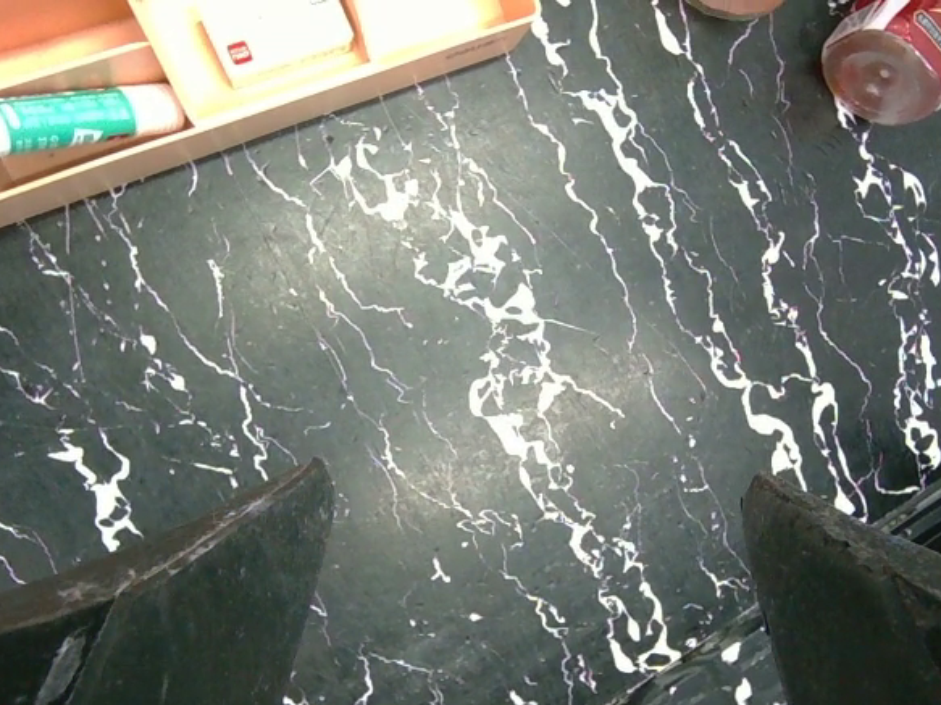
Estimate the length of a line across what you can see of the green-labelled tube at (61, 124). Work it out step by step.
Real span ≈ 2.0 cm
Edge pixels: (57, 91), (64, 148)
Apparent span = sqrt((64 - 57)^2 + (148 - 91)^2) = 57 px
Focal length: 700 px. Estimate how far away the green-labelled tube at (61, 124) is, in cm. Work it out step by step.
Depth = focal length * real span / apparent span = 700 * 2.0 / 57 = 24.6 cm
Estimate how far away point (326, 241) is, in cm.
34.4
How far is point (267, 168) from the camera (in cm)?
33.2
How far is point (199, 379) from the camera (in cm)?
33.3
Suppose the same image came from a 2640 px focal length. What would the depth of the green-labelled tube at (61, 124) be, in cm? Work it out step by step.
Depth = focal length * real span / apparent span = 2640 * 2.0 / 57 = 92.6 cm
